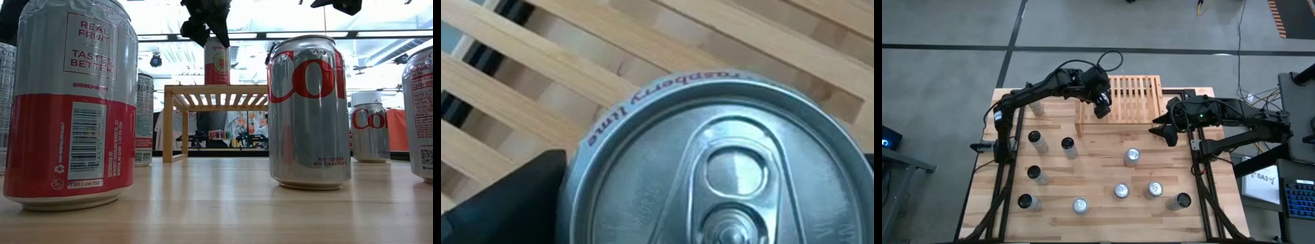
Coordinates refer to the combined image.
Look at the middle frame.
please estimate depth for the can near 727,214
Use centimeters. -> 8.7
please estimate depth for the spot at pixel 573,14
Use centimeters. -> 22.5
please estimate depth for the spot at pixel 836,212
Use centimeters. -> 8.8
